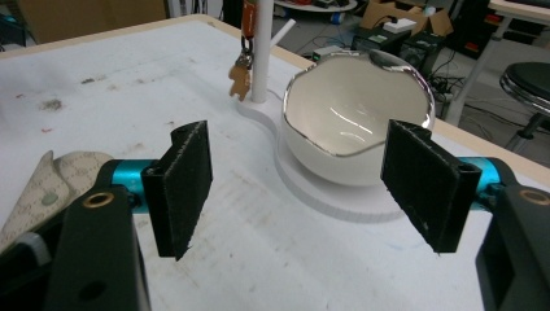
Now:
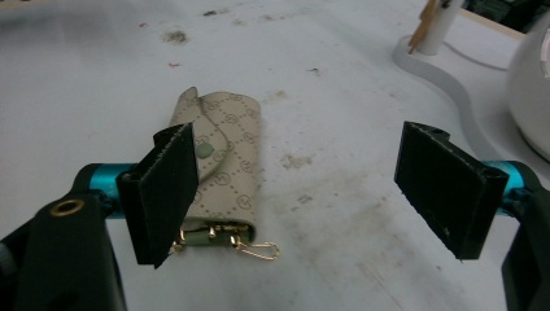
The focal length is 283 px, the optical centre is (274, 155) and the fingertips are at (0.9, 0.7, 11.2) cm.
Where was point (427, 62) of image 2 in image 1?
[254, 109]
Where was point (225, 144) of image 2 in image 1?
[67, 192]
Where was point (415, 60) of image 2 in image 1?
[246, 107]
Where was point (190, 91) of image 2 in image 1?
[47, 154]
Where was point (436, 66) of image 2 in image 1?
[260, 111]
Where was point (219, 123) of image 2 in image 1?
[69, 177]
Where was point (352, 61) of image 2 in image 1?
[203, 112]
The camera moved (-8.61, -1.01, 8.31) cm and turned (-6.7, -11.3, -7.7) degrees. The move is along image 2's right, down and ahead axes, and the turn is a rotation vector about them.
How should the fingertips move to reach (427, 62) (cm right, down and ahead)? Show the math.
In image 1: (254, 109)
Lens distortion: small
With the camera's turn undone = (254, 109) rotated by (6.7, 11.3, 7.7) degrees = (319, 75)
Disparity in x = 319 - 427 = -108 px
Pixels from centre = 319 - 274 = 45 px
Depth = (focal length * move right - pixels from centre * move ahead) / disparity = (283 * (-8.61) - 45 * 8.31) / (-108) = (-2436.63 - 373.95) / (-108) = -2810.58 / (-108) = 26.0 cm
Right of the camera ≈ 14.2 cm
Down from the camera ≈ -8.6 cm
Offset = (right, down, depth) - fingertips = (14.2, -8.6, 26.0) - (0.9, 0.7, 11.2) = (13.3, -9.3, 14.8) cm
Would the fingertips close on that exact spot? no
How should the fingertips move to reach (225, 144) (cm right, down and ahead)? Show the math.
In image 1: (67, 192)
Lens distortion: small
With the camera's turn undone = (67, 192) rotated by (6.7, 11.3, 7.7) degrees = (143, 135)
Disparity in x = 143 - 225 = -82 px
Pixels from centre = 143 - 274 = -131 px
Depth = (focal length * move right - pixels from centre * move ahead) / disparity = (283 * (-8.61) - (-131) * 8.31) / (-82) = (-2436.63 - (-1088.61)) / (-82) = -1348.02 / (-82) = 16.4 cm
Right of the camera = (x - centre x) * depth / focal length = (225 - 274) * 16.4 / 283 = -2.8 cm
Down from the camera = (y - centre y) * depth / focal length = (144 - 155) * 16.4 / 283 = -0.6 cm
Offset = (right, down, depth) - fingertips = (-2.8, -0.6, 16.4) - (0.9, 0.7, 11.2) = (-3.7, -1.3, 5.2) cm
Would the fingertips close on that exact spot? no
